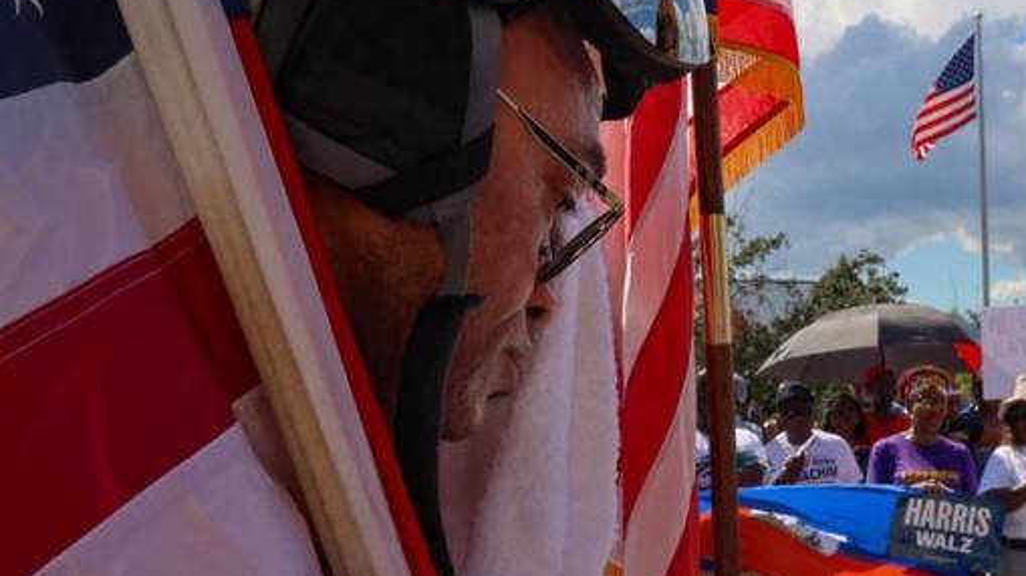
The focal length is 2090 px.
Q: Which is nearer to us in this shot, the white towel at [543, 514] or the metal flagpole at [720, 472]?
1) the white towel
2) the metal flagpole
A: 1) the white towel
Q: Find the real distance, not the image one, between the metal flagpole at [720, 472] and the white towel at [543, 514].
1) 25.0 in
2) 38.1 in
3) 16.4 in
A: 2) 38.1 in
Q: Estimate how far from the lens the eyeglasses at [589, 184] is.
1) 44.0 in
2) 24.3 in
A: 1) 44.0 in
